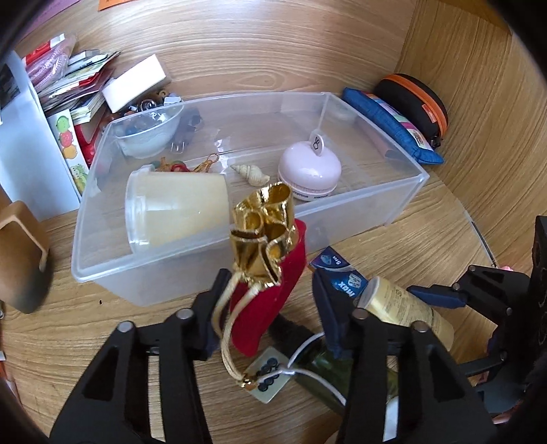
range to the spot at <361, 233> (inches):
7.8
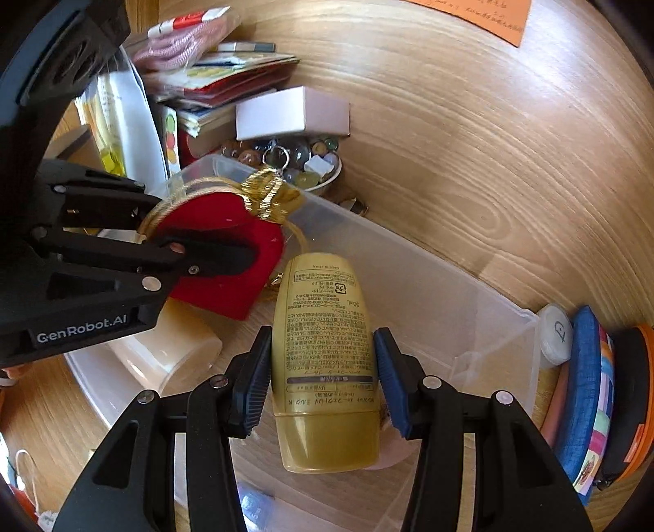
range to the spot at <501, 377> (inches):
4.6
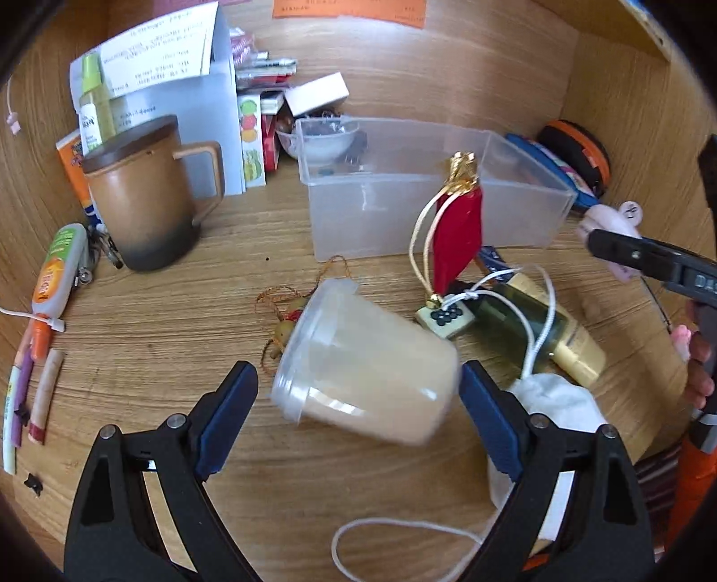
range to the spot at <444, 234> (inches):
6.2
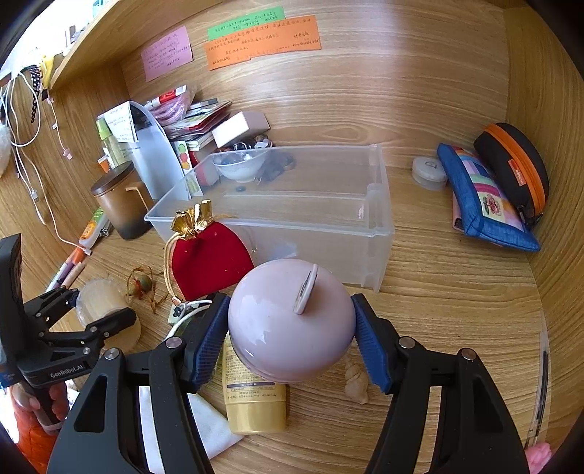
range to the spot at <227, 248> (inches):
7.7
